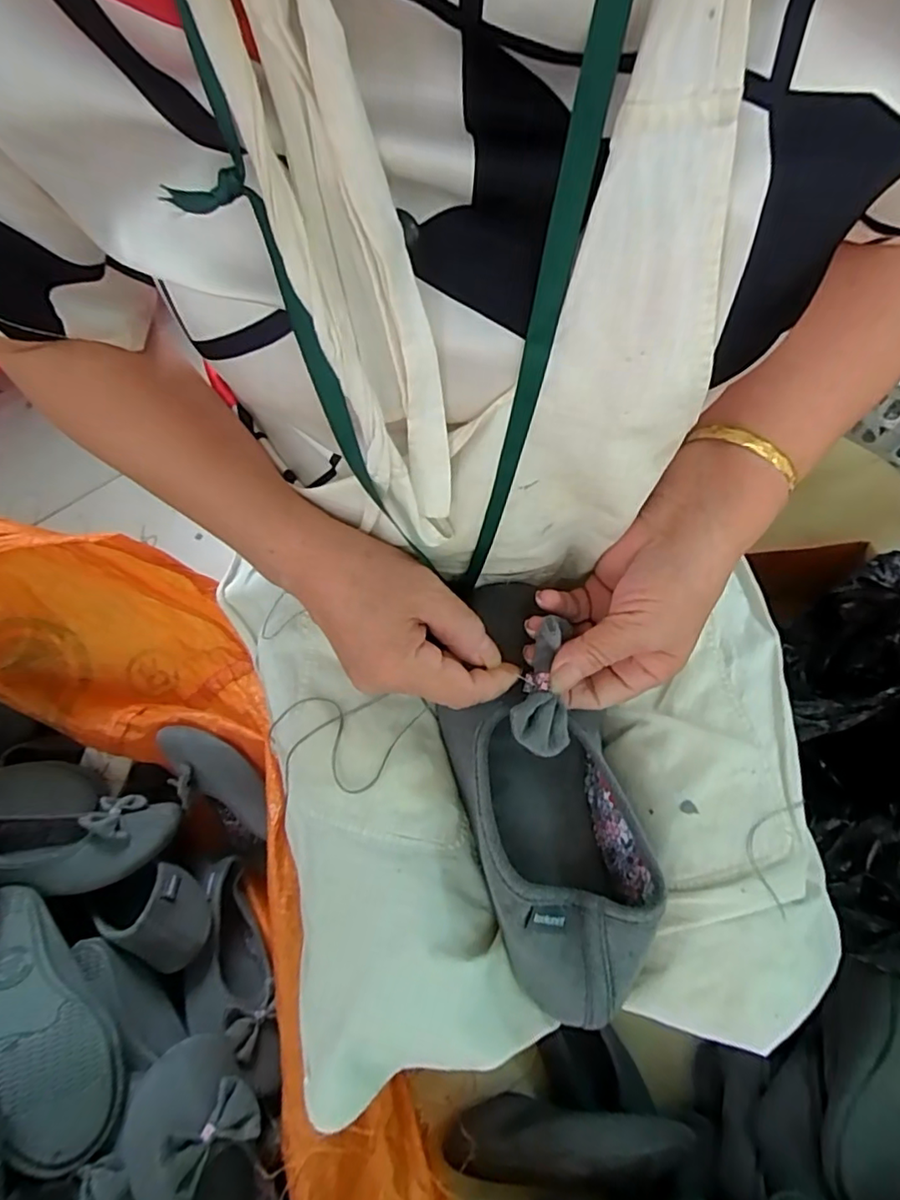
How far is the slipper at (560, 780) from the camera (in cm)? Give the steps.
Edge pixels: (472, 590), (605, 1027)
True size across the line of sight ≈ 26.0 cm
Size in pixels = √((605 - 472)² + (1027 - 590)²) = 457 px
Focal length ≈ 580 px
Distance from the camera = focal length × true size / size in pixels = 580 × 26.0 / 457 = 33.0 cm
